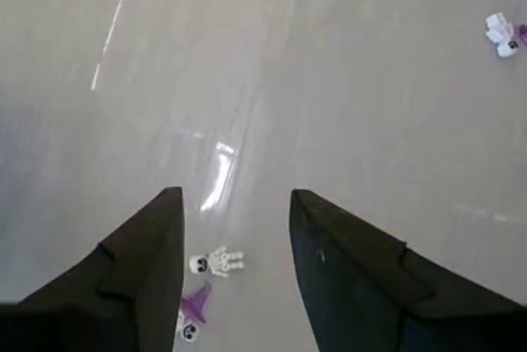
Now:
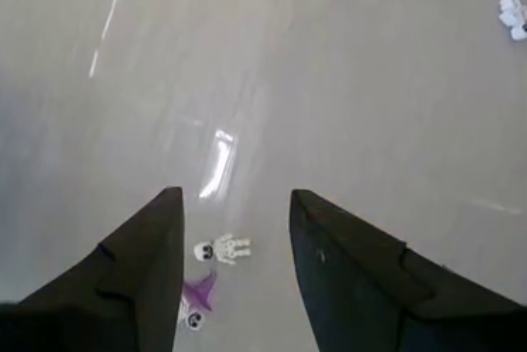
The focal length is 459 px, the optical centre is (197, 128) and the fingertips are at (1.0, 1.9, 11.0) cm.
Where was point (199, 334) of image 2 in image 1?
[194, 345]
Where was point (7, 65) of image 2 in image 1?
[9, 84]
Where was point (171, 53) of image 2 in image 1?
[170, 67]
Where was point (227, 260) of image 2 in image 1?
[221, 273]
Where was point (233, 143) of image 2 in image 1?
[234, 155]
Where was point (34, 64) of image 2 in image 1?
[35, 82]
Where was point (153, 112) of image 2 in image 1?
[151, 125]
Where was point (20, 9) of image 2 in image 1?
[21, 29]
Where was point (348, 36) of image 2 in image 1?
[342, 50]
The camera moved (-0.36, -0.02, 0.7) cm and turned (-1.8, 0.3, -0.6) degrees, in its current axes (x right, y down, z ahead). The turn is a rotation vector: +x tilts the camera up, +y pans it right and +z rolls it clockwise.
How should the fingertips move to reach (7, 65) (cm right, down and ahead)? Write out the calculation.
In image 1: (9, 84)
Lens distortion: small
Without the rotation = (9, 84) rotated by (1.8, -0.3, 0.6) degrees = (6, 67)
Disparity in y = 67 - 65 = 2 px, too small to triangulate
Depth by eye ≈ 28.5 cm
Right of the camera = (x - centre x) · depth / focal length = (7 - 197) · 28.5 / 459 = -11.8 cm
Down from the camera = (y - centre y) · depth / focal length = (65 - 128) · 28.5 / 459 = -3.9 cm
Offset = (right, down, depth) - fingertips = (-11.8, -3.9, 28.5) - (1.0, 1.9, 11.0) = (-12.8, -5.8, 17.5) cm
If I closed now, would that point be between the fingertips? no
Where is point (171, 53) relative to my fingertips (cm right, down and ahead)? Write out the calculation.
In image 1: (170, 67)
Lens distortion: small
Without the rotation = (170, 67) rotated by (1.8, -0.3, 0.6) degrees = (168, 52)
Disparity in x = 168 - 171 = -3 px, too small to triangulate
Depth by eye ≈ 30.4 cm
Right of the camera = (x - centre x) · depth / focal length = (171 - 197) · 30.4 / 459 = -1.7 cm
Down from the camera = (y - centre y) · depth / focal length = (53 - 128) · 30.4 / 459 = -5.0 cm
Offset = (right, down, depth) - fingertips = (-1.7, -5.0, 30.4) - (1.0, 1.9, 11.0) = (-2.7, -6.9, 19.4) cm
If I closed now, would that point be between the fingertips? no
